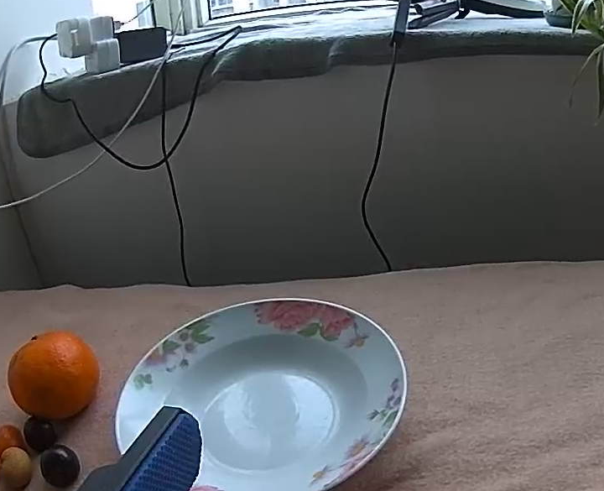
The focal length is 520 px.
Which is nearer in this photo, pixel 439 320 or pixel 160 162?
pixel 439 320

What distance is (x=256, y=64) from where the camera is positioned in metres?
0.510

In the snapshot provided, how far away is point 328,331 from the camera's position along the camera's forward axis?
343 millimetres

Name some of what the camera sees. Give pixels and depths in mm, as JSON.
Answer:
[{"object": "plate", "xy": [265, 403], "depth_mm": 319}]

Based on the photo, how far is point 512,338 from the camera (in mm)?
335

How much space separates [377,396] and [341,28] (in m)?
0.409

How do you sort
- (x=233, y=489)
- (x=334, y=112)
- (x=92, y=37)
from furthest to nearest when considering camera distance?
(x=92, y=37)
(x=334, y=112)
(x=233, y=489)

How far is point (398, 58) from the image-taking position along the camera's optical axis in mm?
482

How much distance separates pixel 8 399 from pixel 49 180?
33.8 centimetres

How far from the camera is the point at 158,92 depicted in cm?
53.7

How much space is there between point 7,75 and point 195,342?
502 millimetres

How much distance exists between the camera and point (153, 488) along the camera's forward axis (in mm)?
89

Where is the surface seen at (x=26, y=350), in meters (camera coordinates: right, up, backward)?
(-0.198, -0.069, -0.323)

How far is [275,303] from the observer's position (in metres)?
0.367

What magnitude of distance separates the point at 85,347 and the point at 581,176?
508 millimetres

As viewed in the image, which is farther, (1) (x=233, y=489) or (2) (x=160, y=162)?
(2) (x=160, y=162)

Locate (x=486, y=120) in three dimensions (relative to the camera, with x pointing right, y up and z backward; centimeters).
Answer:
(18.5, 13.0, -49.4)

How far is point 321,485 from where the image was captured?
224 mm
